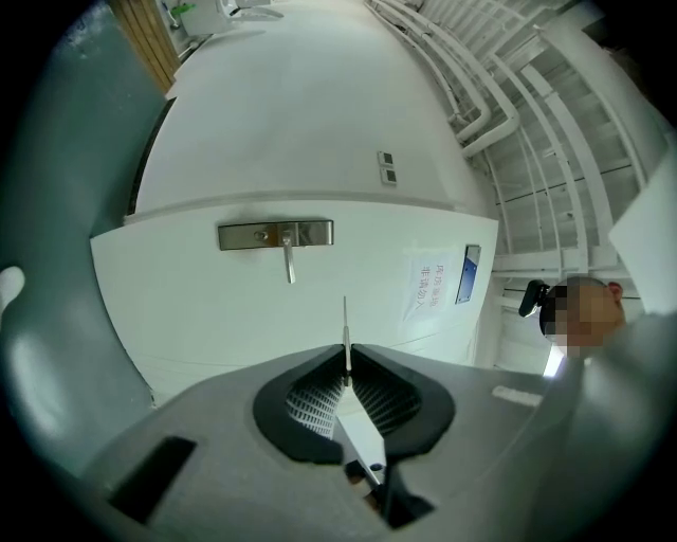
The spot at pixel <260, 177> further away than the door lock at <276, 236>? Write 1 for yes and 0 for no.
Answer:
1
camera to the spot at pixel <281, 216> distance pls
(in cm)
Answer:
About 41.6 centimetres.
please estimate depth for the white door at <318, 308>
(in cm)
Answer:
About 51.0 centimetres.
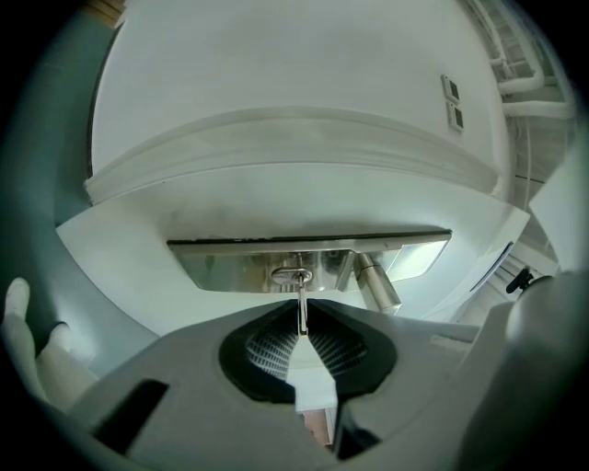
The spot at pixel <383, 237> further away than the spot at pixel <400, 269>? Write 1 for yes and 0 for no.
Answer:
0
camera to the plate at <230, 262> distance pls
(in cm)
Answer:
About 10.4 centimetres.
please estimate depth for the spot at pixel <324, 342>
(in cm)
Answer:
About 8.7 centimetres.
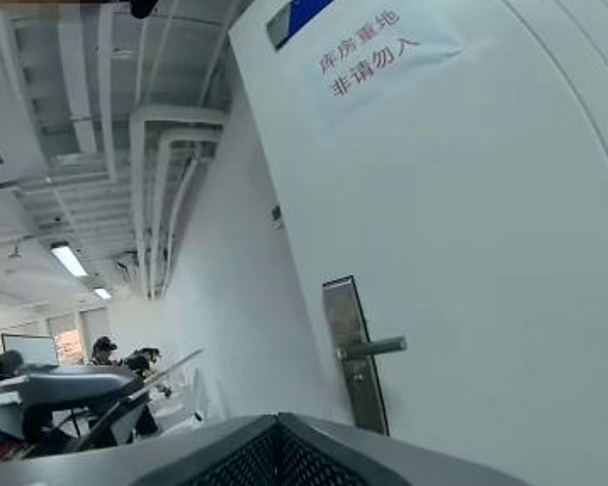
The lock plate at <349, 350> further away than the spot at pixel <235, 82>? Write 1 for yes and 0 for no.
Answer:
0
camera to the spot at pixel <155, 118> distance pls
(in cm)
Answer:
About 119.0 centimetres.
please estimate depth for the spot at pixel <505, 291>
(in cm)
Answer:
About 31.2 centimetres.
